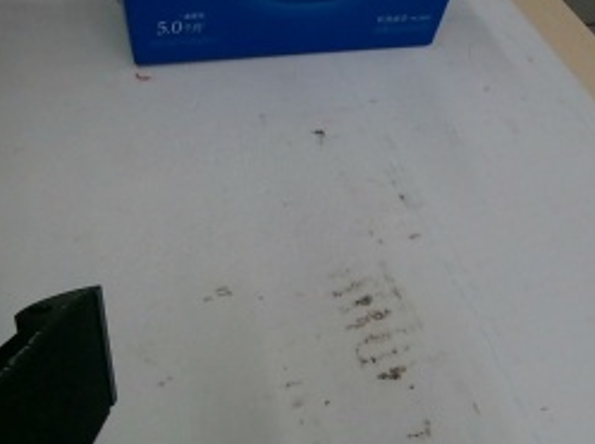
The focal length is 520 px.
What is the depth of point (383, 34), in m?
0.417
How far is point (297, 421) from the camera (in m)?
0.260
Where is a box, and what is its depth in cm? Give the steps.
Location: (285, 17)
Opposite edges: (127, 26), (438, 26)
Apparent size = 438 - 127 = 311 px
True size: about 24.4 cm
Depth = focal length * true size / apparent size = 520 * 24.4 / 311 = 40.8 cm
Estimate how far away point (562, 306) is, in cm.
31.7
